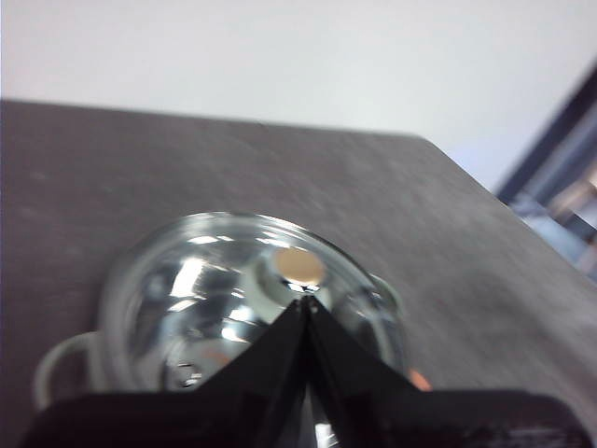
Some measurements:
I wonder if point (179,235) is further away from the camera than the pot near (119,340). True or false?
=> true
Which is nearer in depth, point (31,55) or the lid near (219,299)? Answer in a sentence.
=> Depth-wise, of point (31,55) and the lid near (219,299), the nearer is the lid near (219,299).
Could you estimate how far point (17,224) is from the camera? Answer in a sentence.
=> Judging by eye, point (17,224) is 480 millimeters from the camera.
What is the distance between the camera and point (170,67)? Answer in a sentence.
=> From the lens, point (170,67) is about 742 millimeters away.
